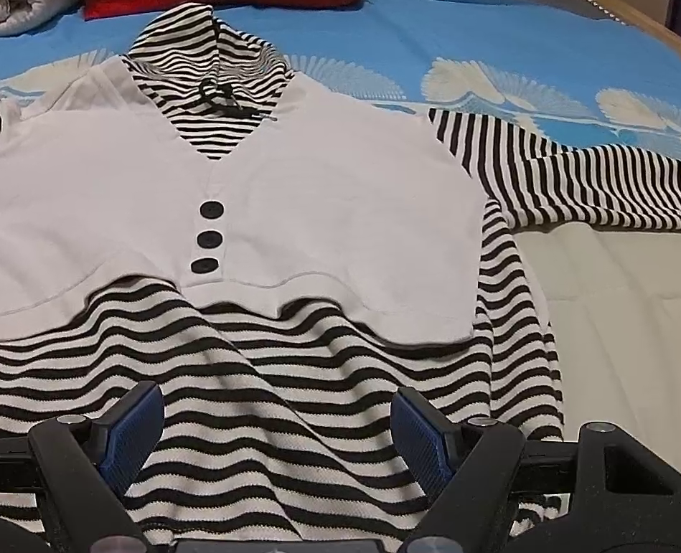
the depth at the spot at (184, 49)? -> 68.3 centimetres.
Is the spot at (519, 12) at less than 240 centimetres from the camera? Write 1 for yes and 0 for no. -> 1
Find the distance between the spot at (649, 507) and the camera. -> Roughly 6.2 centimetres.
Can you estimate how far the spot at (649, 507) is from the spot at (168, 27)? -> 79.0 centimetres or so.
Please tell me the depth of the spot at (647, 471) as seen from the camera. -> It's about 7.4 centimetres away.
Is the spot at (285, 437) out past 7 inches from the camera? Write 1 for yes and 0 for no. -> 1
